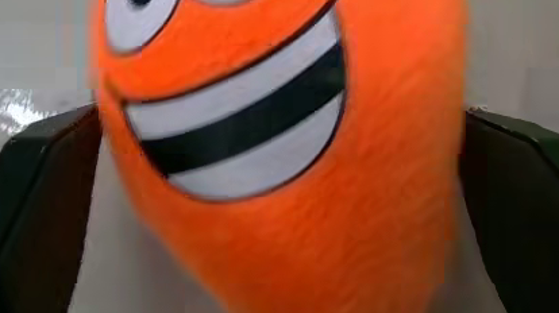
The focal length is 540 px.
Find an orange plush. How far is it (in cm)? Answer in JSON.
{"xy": [280, 11], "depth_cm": 8.2}
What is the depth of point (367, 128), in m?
0.079
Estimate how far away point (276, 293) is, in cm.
8.3
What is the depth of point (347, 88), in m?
0.078
